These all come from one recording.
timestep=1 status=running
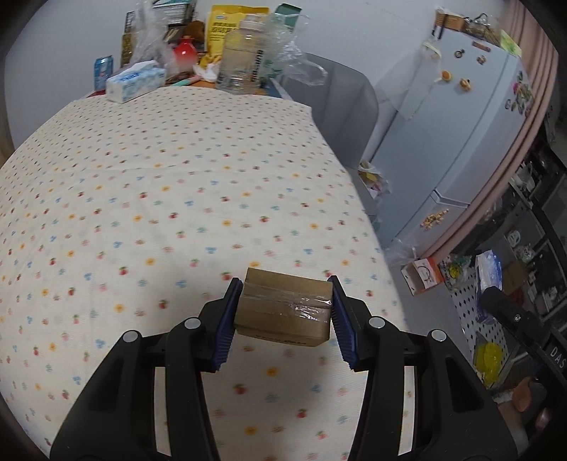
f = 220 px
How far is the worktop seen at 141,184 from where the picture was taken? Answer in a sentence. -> Seen from the camera, the worktop seen at 141,184 lies at a depth of 0.201 meters.
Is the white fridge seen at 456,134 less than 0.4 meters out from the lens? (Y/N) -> N
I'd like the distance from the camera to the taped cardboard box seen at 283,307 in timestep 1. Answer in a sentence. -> Relative to the camera, the taped cardboard box seen at 283,307 in timestep 1 sits at a depth of 0.100 meters.
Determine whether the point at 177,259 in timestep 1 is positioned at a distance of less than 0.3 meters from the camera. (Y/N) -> Y
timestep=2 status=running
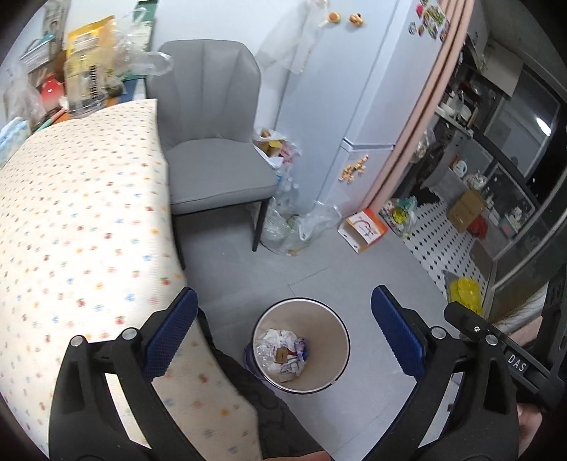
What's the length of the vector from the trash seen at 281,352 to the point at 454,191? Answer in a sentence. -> The direct distance between the trash seen at 281,352 and the point at 454,191 works out to 2.742 meters.
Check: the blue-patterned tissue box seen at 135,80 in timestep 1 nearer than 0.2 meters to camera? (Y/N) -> N
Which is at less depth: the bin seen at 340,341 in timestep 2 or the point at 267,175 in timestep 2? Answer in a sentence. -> Of the bin seen at 340,341 in timestep 2 and the point at 267,175 in timestep 2, nearest the camera position is the bin seen at 340,341 in timestep 2.
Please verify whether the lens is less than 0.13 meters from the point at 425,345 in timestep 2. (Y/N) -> Y
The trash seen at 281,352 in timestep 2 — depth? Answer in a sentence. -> Measured from the camera, the trash seen at 281,352 in timestep 2 is 0.633 meters away.
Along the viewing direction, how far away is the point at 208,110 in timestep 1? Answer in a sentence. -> The scene depth at the point at 208,110 in timestep 1 is 0.369 meters.
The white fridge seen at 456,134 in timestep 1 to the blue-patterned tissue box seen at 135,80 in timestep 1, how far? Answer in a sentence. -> The segment joining the white fridge seen at 456,134 in timestep 1 and the blue-patterned tissue box seen at 135,80 in timestep 1 has a length of 1.183 meters.
